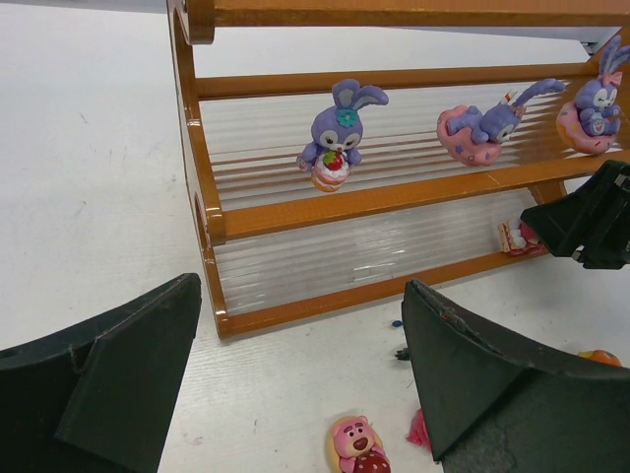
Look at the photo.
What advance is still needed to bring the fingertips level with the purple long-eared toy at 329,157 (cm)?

13.7 cm

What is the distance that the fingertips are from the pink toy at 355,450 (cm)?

25.3 cm

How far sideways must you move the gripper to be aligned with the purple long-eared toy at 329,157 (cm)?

1.5 cm to the right

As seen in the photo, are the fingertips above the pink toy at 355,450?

yes

